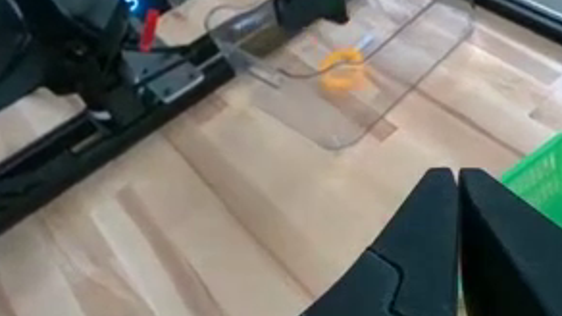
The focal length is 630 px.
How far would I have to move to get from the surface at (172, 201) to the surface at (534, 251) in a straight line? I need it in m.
0.570 metres.

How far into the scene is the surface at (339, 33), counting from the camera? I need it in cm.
71.3 centimetres.

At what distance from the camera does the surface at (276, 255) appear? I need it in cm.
54.7 centimetres.

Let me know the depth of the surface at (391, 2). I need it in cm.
72.5 centimetres.

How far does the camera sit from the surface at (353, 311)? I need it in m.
0.062 metres.

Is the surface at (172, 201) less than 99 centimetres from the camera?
Yep.

